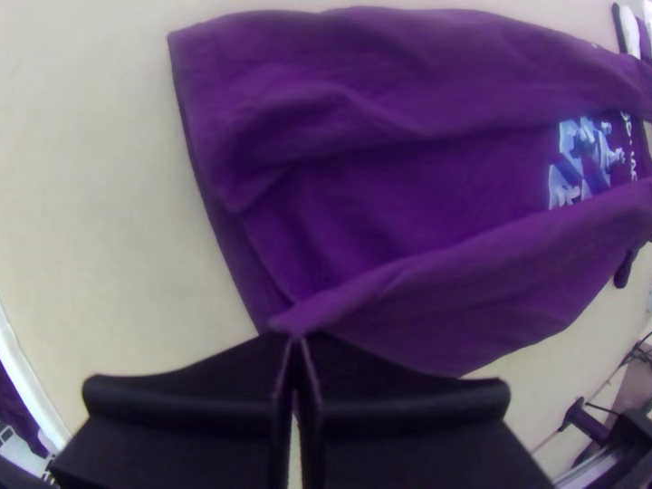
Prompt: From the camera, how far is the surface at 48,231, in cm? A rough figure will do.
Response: 15 centimeters

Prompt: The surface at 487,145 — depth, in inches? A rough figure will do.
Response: 8 inches

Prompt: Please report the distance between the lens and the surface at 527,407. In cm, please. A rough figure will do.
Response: 28 centimeters

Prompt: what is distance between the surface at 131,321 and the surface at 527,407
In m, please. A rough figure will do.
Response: 0.42 meters

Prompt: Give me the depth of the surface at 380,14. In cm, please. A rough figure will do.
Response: 16 centimeters

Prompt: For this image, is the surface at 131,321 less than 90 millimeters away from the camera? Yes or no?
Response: no

